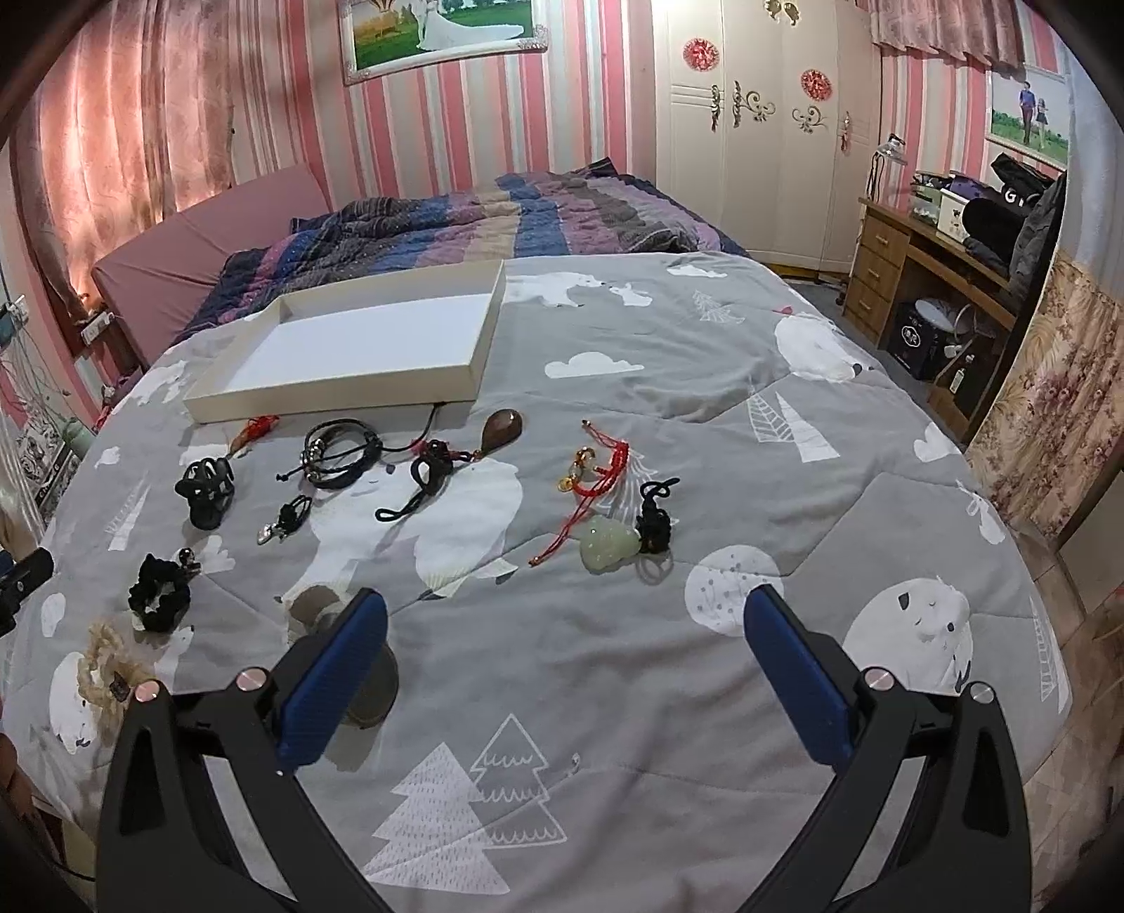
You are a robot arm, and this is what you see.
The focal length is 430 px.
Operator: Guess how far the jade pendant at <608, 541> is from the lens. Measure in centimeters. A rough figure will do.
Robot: Roughly 24 cm from the viewpoint.
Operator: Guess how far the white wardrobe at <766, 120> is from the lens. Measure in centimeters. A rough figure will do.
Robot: Roughly 171 cm from the viewpoint.
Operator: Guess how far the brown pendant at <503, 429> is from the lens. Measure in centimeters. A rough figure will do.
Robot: Roughly 30 cm from the viewpoint.
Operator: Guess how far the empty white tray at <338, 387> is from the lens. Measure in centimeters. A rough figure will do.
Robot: Roughly 32 cm from the viewpoint.
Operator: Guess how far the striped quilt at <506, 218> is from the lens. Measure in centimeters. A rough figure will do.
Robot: Roughly 151 cm from the viewpoint.
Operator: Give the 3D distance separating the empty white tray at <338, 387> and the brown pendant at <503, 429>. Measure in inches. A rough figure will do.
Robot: The distance is about 6 in.
